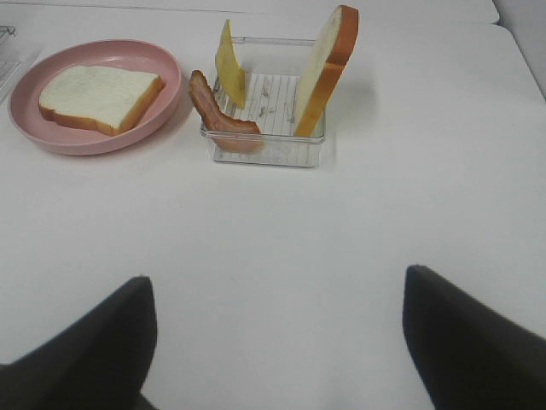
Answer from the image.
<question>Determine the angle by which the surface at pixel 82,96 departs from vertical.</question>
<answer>roughly 88°</answer>
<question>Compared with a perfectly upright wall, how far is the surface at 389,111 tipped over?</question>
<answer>roughly 90°</answer>
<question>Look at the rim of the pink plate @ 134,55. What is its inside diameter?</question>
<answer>roughly 19.7 centimetres</answer>
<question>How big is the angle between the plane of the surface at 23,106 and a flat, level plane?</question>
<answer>roughly 55°</answer>
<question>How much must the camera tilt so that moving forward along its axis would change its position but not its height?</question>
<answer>roughly 52°</answer>
